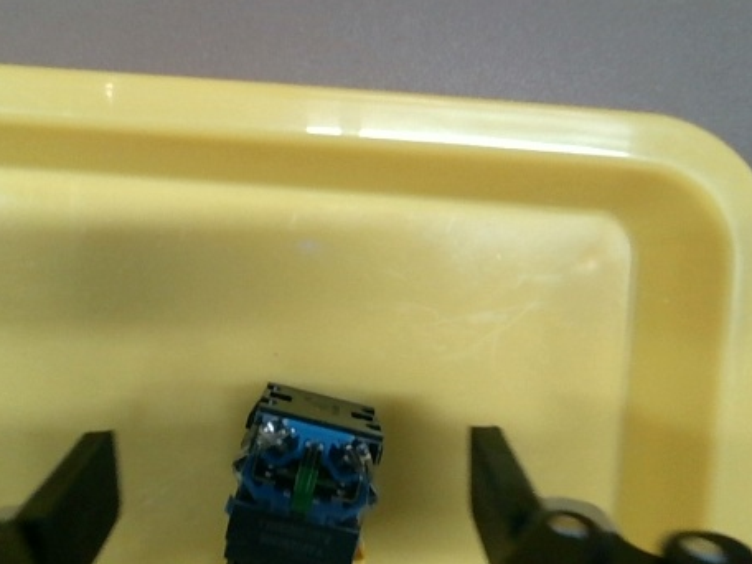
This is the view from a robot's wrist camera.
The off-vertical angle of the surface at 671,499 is 19 degrees.
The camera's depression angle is 84 degrees.
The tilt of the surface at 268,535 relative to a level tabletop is 1 degree.
